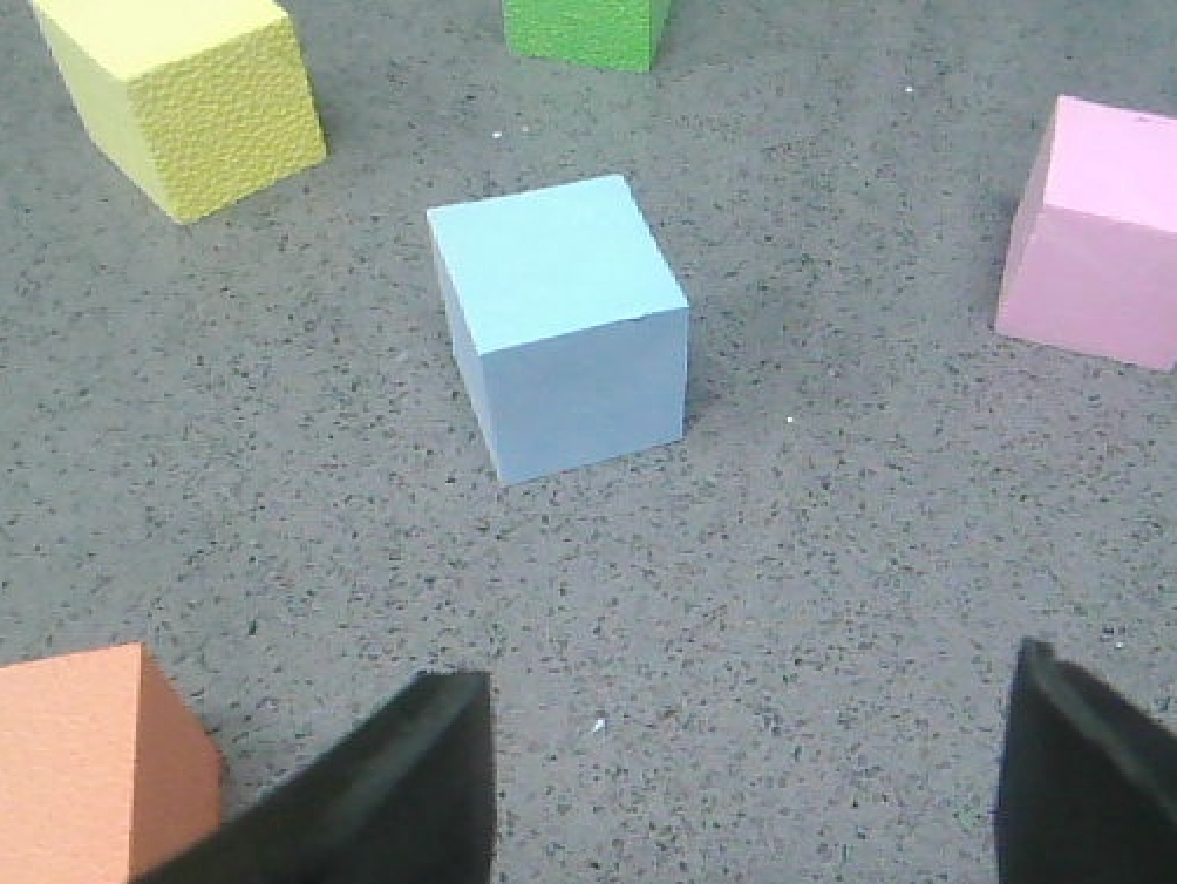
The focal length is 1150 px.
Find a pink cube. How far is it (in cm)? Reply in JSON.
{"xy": [1128, 233], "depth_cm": 36.2}
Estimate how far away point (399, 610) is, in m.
0.324
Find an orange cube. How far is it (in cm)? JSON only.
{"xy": [106, 765], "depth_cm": 23.0}
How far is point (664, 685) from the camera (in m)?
0.316
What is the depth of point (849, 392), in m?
0.387
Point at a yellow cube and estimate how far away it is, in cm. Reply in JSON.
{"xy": [179, 62], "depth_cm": 36.9}
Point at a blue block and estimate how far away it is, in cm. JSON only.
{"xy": [566, 303], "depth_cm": 31.6}
